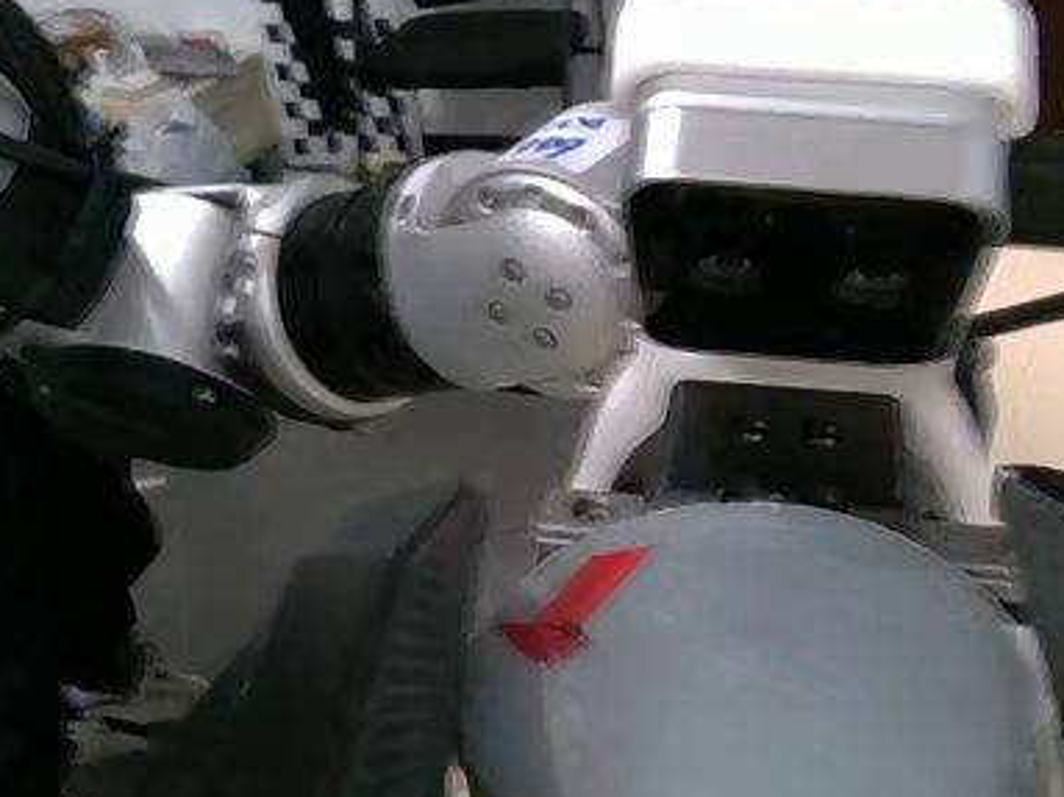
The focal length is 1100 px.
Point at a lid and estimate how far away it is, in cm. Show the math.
Pixel: (754, 748)
Endpoints: (468, 745), (1034, 745)
Size in the image = 1034 − 468 = 566 px
Real size ≈ 4.3 cm
Depth = focal length × real size / size in the image = 1100 × 4.3 / 566 = 8.4 cm
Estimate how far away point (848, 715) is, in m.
0.083
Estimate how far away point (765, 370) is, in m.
0.166
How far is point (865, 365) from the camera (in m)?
0.161
